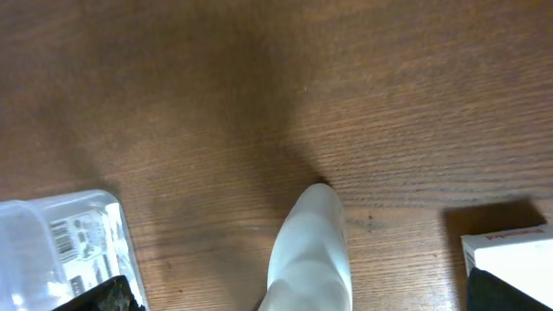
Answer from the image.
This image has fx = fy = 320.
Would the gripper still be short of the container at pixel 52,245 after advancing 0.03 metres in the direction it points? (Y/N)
Y
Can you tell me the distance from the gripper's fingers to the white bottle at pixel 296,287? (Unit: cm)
Something like 0.6 centimetres.
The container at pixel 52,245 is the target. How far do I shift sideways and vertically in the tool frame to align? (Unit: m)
Go 0.121 metres to the left and 0.031 metres down.
